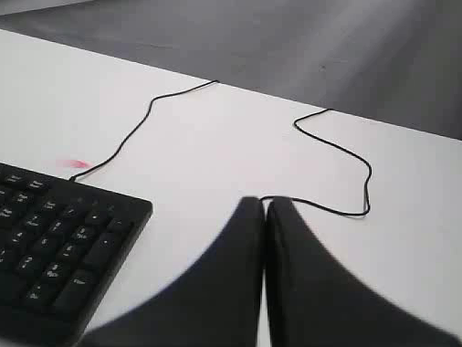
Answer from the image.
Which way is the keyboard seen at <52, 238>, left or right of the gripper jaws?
left
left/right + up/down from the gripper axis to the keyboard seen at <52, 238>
left by 15.1 centimeters, down by 11.9 centimeters
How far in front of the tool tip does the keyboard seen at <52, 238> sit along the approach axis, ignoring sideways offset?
18.4 centimeters
